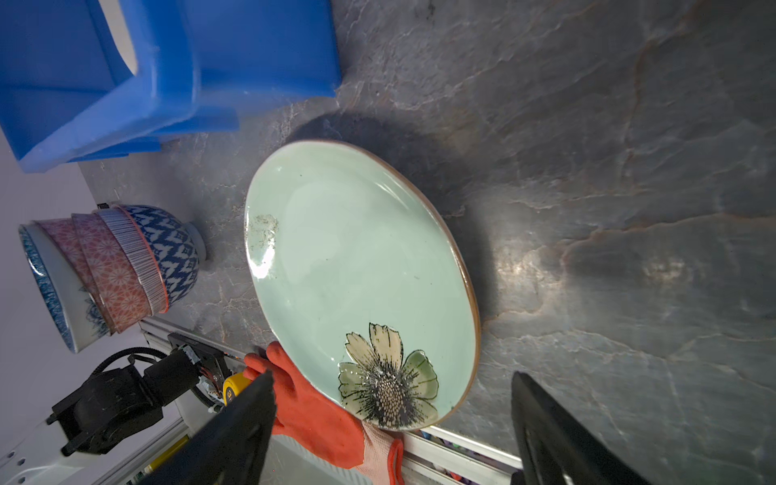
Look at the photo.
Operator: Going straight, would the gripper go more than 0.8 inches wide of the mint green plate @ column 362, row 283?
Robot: Yep.
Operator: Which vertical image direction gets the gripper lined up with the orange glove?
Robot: Down.
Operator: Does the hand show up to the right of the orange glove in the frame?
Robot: Yep.
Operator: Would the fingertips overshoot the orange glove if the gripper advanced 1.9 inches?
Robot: Nope.
